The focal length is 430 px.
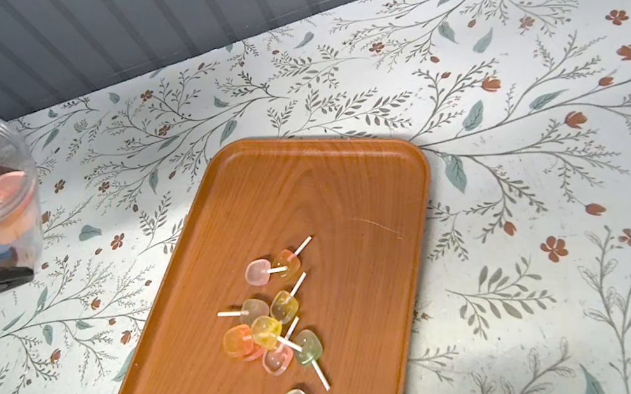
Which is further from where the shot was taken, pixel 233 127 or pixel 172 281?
pixel 233 127

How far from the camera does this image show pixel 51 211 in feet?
1.668

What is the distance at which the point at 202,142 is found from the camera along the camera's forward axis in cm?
47.3

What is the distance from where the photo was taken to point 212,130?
47.7 cm

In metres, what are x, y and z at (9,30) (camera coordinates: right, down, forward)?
(-0.379, -0.192, 0.535)

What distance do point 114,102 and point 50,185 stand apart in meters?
0.125

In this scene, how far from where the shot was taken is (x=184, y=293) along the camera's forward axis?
38.3 cm

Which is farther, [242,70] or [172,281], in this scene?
[242,70]

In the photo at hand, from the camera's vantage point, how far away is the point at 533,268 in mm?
293

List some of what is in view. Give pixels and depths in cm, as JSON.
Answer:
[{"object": "orange tray", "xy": [329, 149], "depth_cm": 39.8}, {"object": "candies", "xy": [3, 194], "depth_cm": 19.5}]

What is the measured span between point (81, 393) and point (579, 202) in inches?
16.82

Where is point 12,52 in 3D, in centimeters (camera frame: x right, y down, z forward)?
(-39.5, -17.6, 56.3)

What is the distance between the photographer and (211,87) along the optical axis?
1.687ft

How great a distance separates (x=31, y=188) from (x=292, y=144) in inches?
9.49

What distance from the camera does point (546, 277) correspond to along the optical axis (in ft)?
0.942

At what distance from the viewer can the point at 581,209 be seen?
11.79 inches

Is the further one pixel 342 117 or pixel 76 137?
pixel 76 137

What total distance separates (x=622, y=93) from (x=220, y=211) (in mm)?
354
